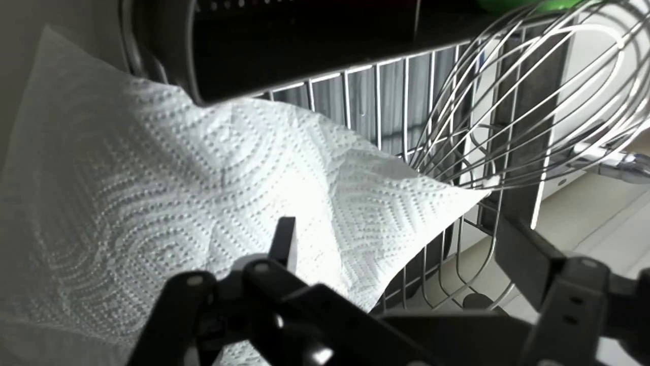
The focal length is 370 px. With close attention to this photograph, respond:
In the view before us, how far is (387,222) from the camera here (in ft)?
0.61

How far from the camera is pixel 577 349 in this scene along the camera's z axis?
0.07m

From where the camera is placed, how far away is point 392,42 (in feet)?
0.54

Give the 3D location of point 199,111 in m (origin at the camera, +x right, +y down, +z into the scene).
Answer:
(-0.049, -0.028, 0.142)

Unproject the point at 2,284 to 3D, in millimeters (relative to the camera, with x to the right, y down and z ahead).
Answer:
(-166, 51, 190)

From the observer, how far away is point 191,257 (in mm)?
171

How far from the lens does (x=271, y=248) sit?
12.8 cm

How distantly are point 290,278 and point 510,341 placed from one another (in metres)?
0.06

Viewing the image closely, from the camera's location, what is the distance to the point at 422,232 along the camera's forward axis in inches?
7.41

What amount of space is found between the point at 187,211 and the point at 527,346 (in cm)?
13.3

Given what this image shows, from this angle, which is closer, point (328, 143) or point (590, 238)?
point (328, 143)

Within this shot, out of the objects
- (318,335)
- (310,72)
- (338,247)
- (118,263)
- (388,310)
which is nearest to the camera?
(318,335)

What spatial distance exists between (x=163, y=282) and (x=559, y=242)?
58.8cm

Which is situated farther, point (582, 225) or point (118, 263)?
point (582, 225)

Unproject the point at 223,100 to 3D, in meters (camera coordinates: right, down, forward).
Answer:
(-0.033, -0.027, 0.118)

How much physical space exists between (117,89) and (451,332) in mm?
136

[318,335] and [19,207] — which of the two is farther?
[19,207]

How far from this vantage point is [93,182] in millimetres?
154

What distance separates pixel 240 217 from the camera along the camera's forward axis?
17.0 cm

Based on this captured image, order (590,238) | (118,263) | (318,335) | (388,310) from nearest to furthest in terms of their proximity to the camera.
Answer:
(318,335) → (118,263) → (388,310) → (590,238)

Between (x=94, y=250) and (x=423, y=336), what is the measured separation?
15.1cm

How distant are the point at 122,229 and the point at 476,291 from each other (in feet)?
1.24

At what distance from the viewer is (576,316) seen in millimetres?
86
